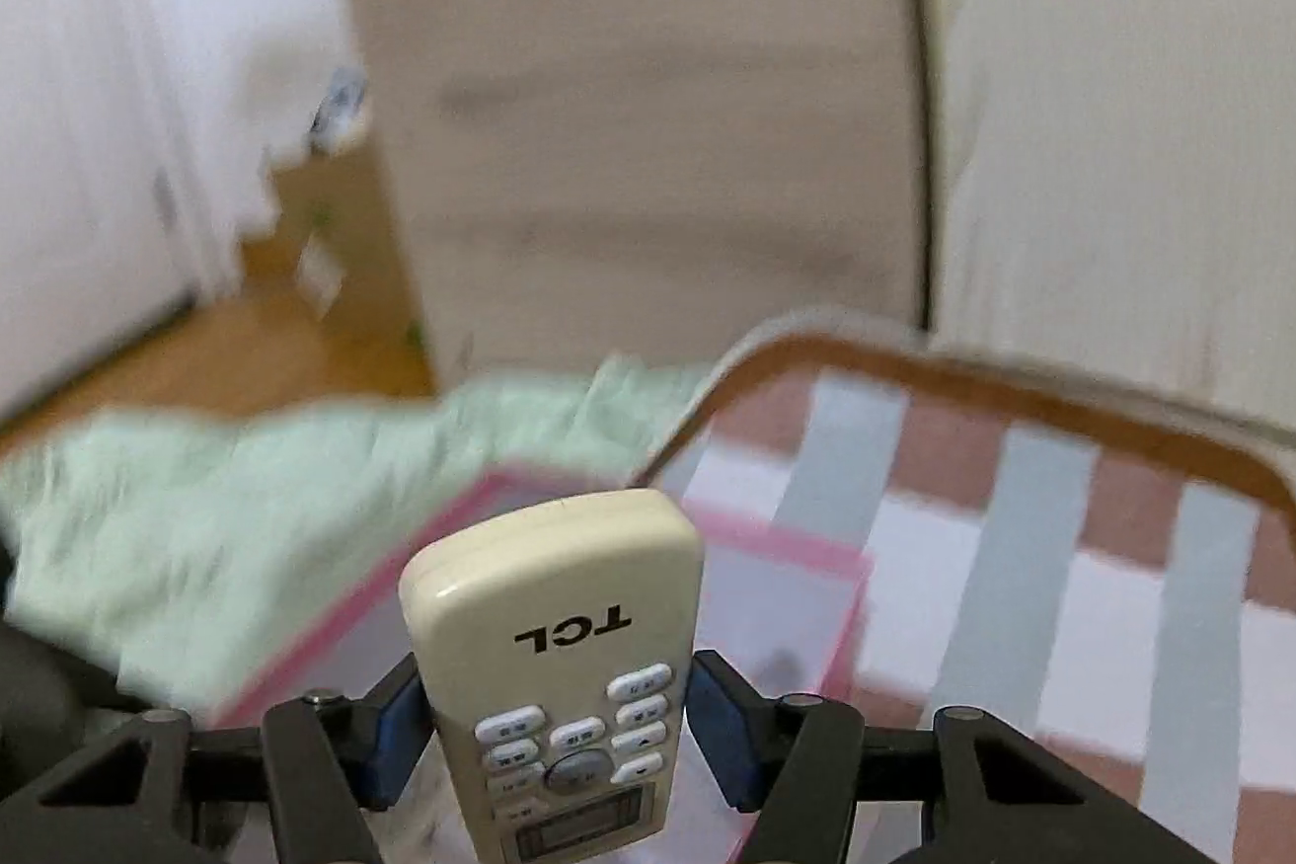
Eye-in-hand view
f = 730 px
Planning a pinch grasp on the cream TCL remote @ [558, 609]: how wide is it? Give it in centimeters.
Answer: 4.4 cm
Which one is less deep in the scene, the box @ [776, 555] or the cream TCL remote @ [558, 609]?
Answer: The cream TCL remote
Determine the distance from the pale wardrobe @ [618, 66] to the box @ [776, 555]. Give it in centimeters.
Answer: 33.6 cm
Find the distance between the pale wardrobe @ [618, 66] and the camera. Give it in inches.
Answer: 16.7 in
